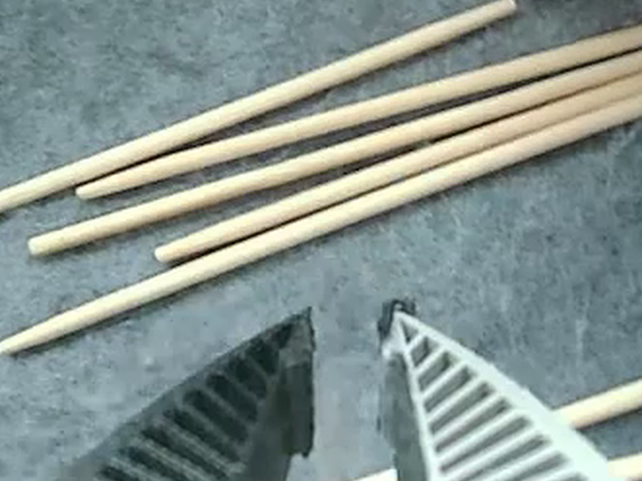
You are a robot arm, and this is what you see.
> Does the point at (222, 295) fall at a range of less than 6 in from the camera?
No.
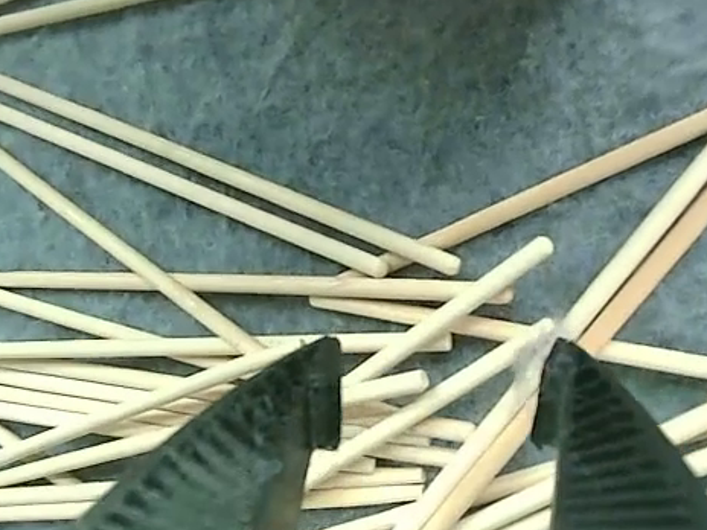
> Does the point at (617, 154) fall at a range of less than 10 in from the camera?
Yes.
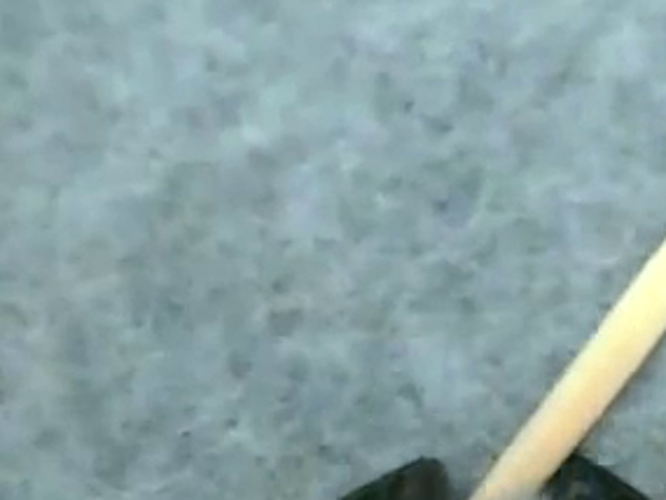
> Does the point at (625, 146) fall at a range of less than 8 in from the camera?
Yes.
